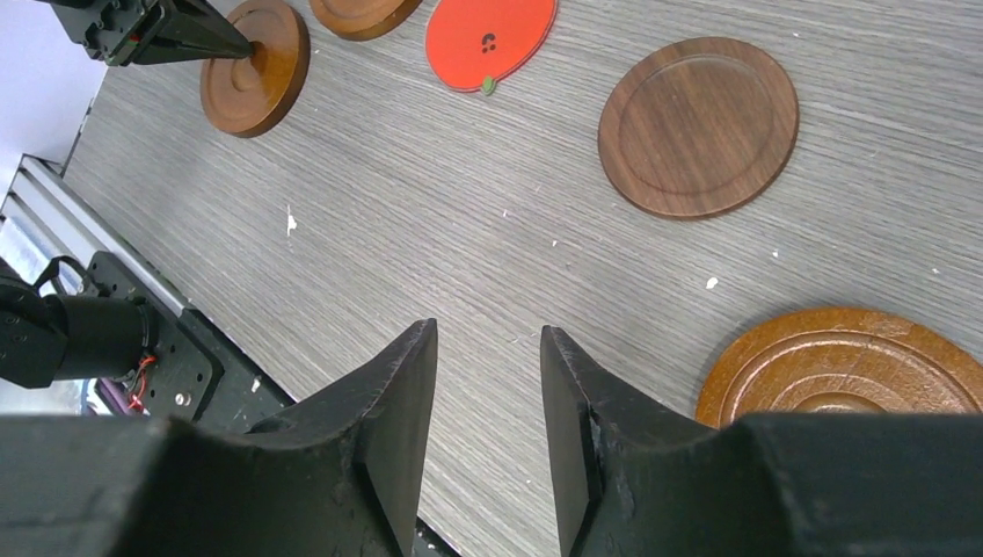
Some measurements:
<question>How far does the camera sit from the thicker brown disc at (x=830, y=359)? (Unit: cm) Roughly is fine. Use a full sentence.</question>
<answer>The thicker brown disc at (x=830, y=359) sits 20 cm from the camera.</answer>
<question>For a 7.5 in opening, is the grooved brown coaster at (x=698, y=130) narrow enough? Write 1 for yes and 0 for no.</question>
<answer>1</answer>
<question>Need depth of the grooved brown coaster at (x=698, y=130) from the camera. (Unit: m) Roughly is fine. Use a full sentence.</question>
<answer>The range from the camera to the grooved brown coaster at (x=698, y=130) is 0.24 m.</answer>
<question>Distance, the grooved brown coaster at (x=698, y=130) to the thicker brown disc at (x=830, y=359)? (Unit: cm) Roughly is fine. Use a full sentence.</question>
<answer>The distance of the grooved brown coaster at (x=698, y=130) from the thicker brown disc at (x=830, y=359) is about 12 cm.</answer>
